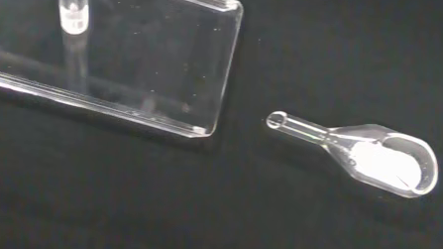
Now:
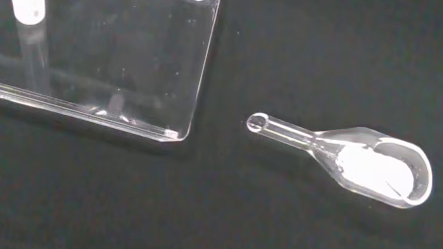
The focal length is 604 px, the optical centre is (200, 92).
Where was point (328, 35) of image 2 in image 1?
[341, 40]
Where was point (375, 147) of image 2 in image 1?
[383, 141]
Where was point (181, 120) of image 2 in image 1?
[208, 118]
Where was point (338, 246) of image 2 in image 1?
[350, 232]
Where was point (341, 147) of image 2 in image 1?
[353, 142]
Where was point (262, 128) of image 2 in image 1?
[280, 125]
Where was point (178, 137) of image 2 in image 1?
[205, 133]
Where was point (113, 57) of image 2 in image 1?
[147, 62]
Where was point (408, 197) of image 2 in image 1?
[416, 188]
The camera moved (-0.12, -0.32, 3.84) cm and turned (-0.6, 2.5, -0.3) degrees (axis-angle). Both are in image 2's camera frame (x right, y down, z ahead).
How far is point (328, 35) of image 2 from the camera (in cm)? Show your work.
Same point in image 1: (341, 40)
Lens distortion: small
Corrected for the turn = (341, 40) rotated by (0.6, -2.5, 0.3) degrees = (314, 35)
Disparity in x = 314 - 328 = -14 px
Pixels from centre = 314 - 200 = 114 px
Depth = (focal length · move right - pixels from centre · move ahead) / disparity = (604 · (-0.12) - 114 · 3.84) / (-14) = (-72.48 - 437.76) / (-14) = -510.24 / (-14) = 36.4 cm
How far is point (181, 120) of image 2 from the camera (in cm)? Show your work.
Same point in image 1: (208, 118)
Lens distortion: small
Corrected for the turn = (208, 118) rotated by (0.6, -2.5, 0.3) degrees = (182, 112)
Disparity in y = 112 - 120 = -8 px, too small to triangulate
Estimated depth ≈ 32.8 cm
